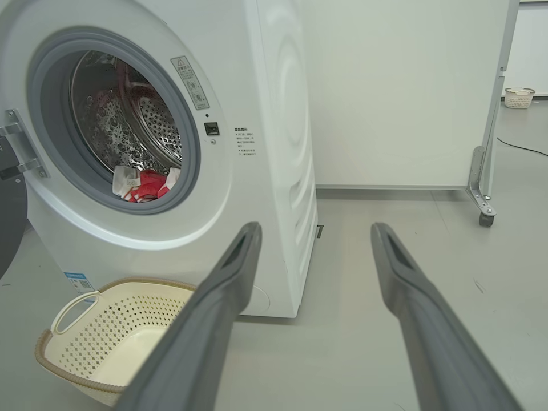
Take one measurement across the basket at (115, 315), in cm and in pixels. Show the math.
Actual size ≈ 22.4 cm
Opposite edges: (69, 382), (142, 278)
Apparent size = √((142 − 69)² + (382 − 278)²) = 127 px
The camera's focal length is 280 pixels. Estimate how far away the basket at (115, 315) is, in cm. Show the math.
Distance from the camera = focal length × actual size / apparent size = 280 × 22.4 / 127 = 49.4 cm
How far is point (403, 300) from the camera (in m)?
0.077
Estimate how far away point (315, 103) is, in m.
0.914
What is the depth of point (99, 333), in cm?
55.7
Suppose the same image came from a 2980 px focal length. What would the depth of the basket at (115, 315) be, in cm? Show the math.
Distance from the camera = focal length × actual size / apparent size = 2980 × 22.4 / 127 = 525.6 cm
